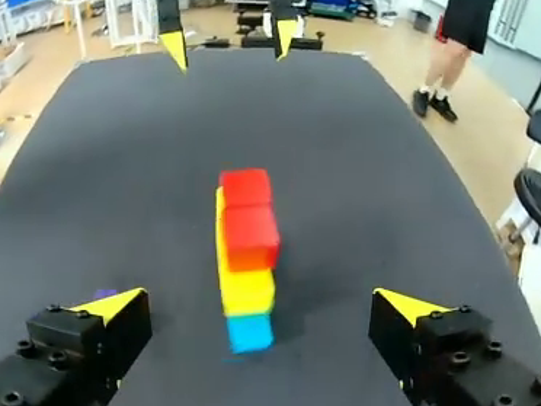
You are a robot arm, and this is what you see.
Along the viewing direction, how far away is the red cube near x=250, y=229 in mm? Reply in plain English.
From where the picture was taken, the red cube near x=250, y=229 is about 174 mm away.
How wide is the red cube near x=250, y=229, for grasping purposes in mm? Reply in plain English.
The real-world width of the red cube near x=250, y=229 is close to 30 mm.
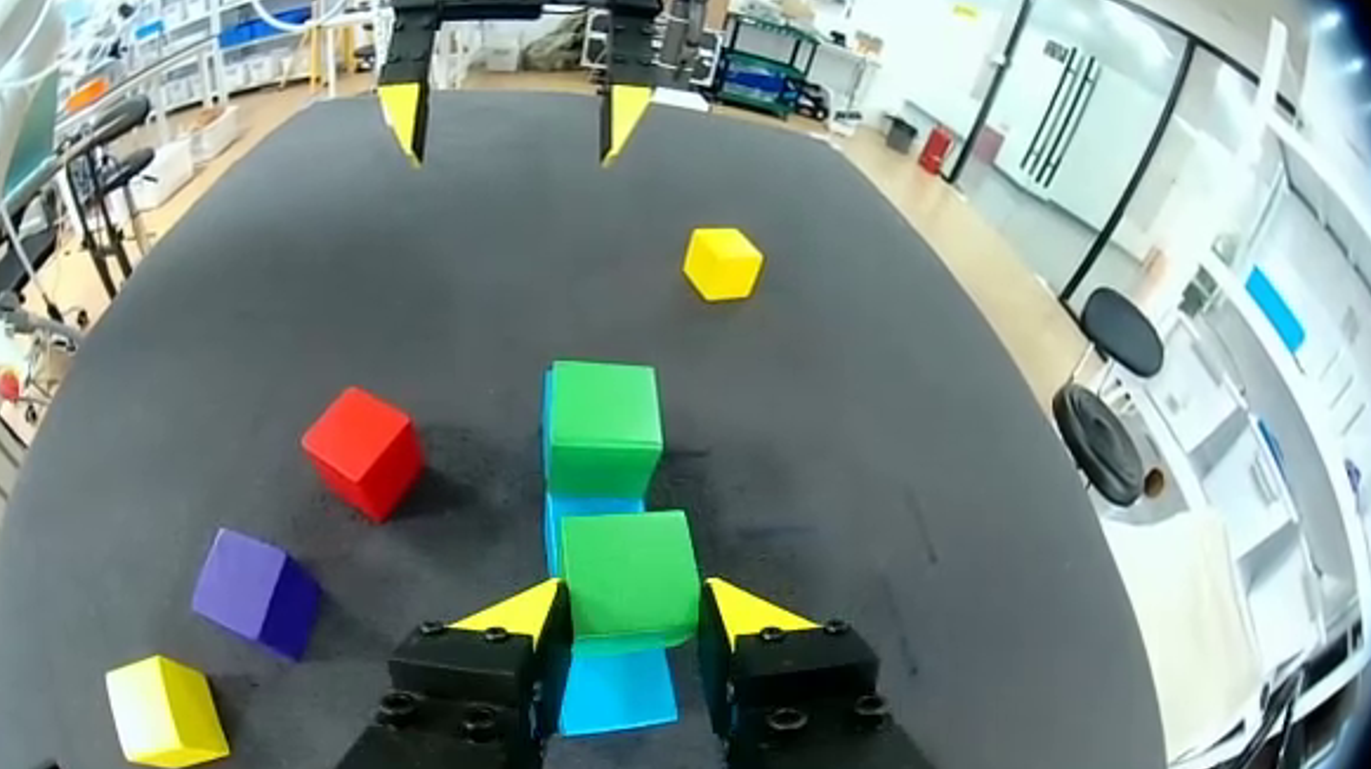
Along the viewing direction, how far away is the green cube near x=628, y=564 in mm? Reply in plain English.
From where the picture was taken, the green cube near x=628, y=564 is about 100 mm away.
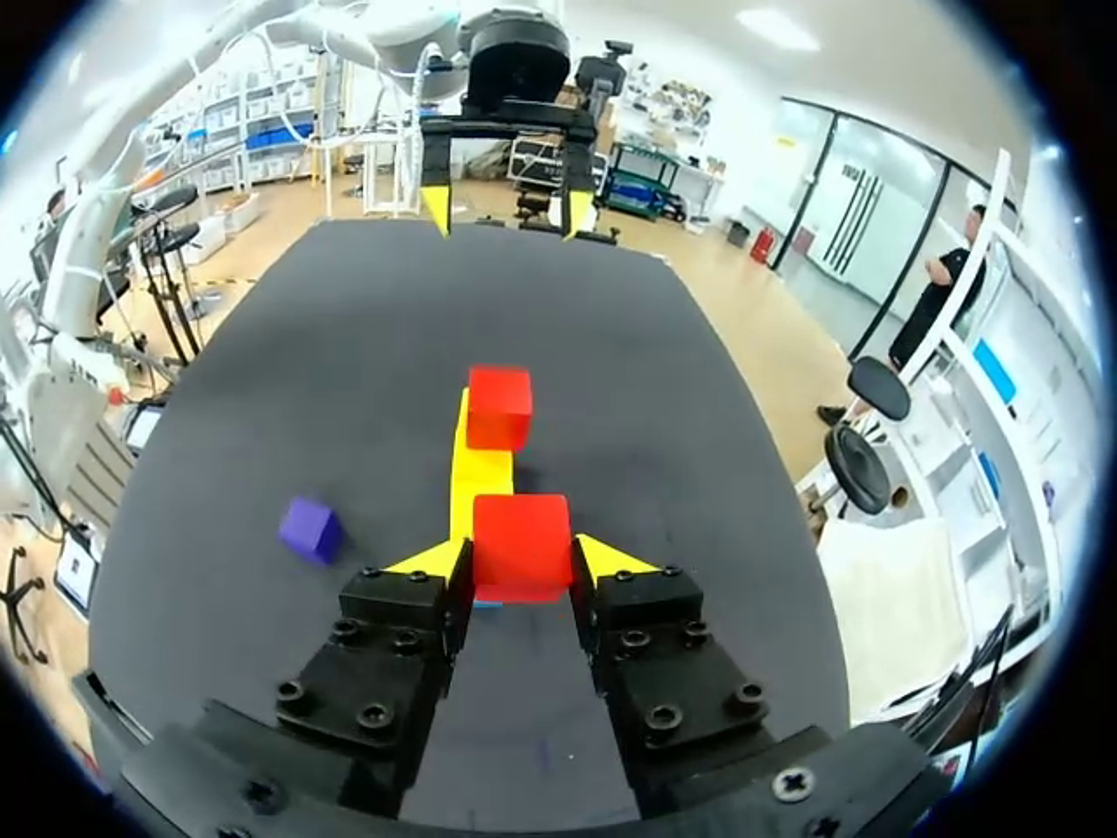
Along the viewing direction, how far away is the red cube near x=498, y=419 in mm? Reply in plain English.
From where the picture was taken, the red cube near x=498, y=419 is about 171 mm away.
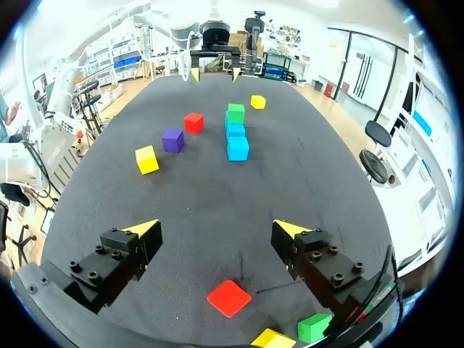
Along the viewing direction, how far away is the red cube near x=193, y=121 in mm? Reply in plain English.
From where the picture was taken, the red cube near x=193, y=121 is about 282 mm away.
